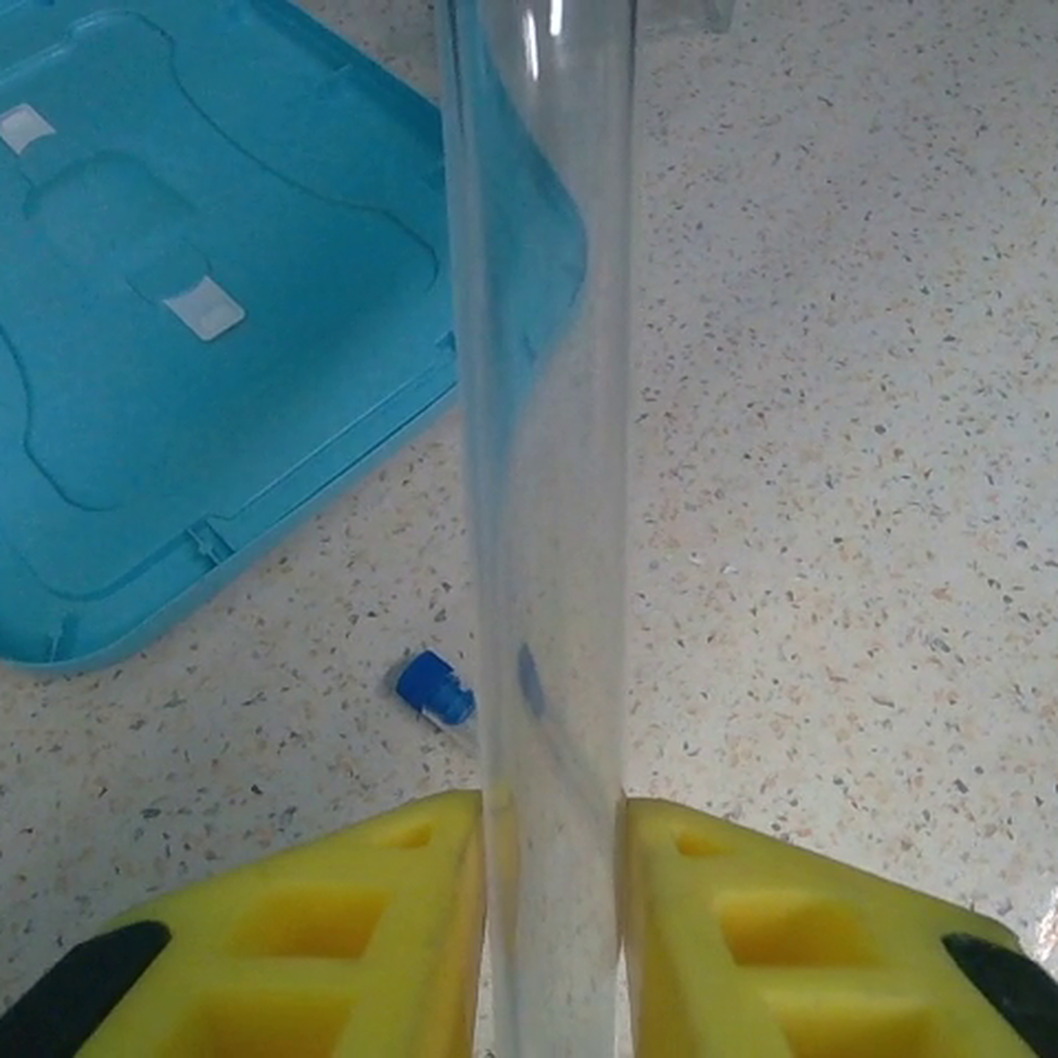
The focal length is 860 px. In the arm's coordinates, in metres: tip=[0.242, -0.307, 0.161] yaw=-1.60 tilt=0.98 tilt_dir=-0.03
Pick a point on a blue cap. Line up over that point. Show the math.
Blue cap: pixel (430, 684)
Going straight down, the gripper lands at: (549, 934)
Offset right in the picture ≈ -0.034 m
Offset up in the picture ≈ 0.063 m
Picture right, in the arm's axes = (cos(yaw), sin(yaw)) = (cos(-1.60), sin(-1.60)) = (-0.029, -1.000)
Picture up, in the arm's axes = (-sin(yaw), cos(yaw)) = (1.000, -0.029)
Move = offset right × picture right + offset up × picture up = -0.034 × (-0.029, -1.000) + 0.063 × (1.000, -0.029) = (0.064, 0.032) m
New position = tip + move = (0.242, -0.307) + (0.064, 0.032) = (0.306, -0.275) m
Length of the move = √(0.064² + 0.032²) = 0.072 m
Lined up before the move (within 0.02 m)? 0.072 ≥ 0.02, so no
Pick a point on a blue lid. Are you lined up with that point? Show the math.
Blue lid: pixel (146, 296)
Going straight down, the gripper lands at: (549, 934)
Offset right in the picture ≈ -0.151 m
Offset up in the picture ≈ 0.211 m
Picture right, in the arm's axes = (cos(yaw), sin(yaw)) = (cos(-1.60), sin(-1.60)) = (-0.029, -1.000)
Picture up, in the arm's axes = (-sin(yaw), cos(yaw)) = (1.000, -0.029)
Move = offset right × picture right + offset up × picture up = -0.151 × (-0.029, -1.000) + 0.211 × (1.000, -0.029) = (0.215, 0.145) m
New position = tip + move = (0.242, -0.307) + (0.215, 0.145) = (0.457, -0.162) m
Length of the move = √(0.215² + 0.145²) = 0.259 m
Lined up (within 0.02 m)? 0.259 ≥ 0.02, so no
